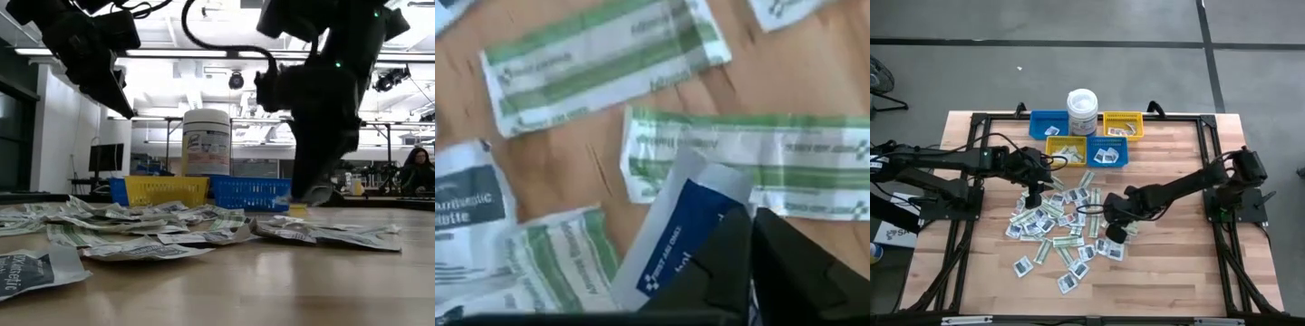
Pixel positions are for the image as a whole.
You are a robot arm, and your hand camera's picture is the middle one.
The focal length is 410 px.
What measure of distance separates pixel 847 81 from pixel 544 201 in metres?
0.112

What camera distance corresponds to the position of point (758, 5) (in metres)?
0.132

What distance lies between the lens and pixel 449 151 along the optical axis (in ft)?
0.505

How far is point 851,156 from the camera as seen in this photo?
0.126 metres

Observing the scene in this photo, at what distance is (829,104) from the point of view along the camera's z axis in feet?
0.422

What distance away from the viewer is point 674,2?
13.9cm

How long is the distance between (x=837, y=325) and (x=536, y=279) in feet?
0.400

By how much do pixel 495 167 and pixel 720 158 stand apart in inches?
3.12

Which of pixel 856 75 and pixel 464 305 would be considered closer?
pixel 856 75

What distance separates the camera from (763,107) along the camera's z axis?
0.439ft

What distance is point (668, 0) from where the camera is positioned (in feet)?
0.456

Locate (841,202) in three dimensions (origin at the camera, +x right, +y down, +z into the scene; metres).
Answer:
(0.062, 0.013, 0.127)

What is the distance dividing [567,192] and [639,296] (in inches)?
1.87

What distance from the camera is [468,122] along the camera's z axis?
0.158 meters

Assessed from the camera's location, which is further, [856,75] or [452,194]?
[452,194]

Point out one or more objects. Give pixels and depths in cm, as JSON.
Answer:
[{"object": "blue panel", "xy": [680, 226], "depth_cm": 11.7}]

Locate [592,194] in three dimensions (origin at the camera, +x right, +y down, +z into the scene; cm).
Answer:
(-2.0, 1.1, 14.8)
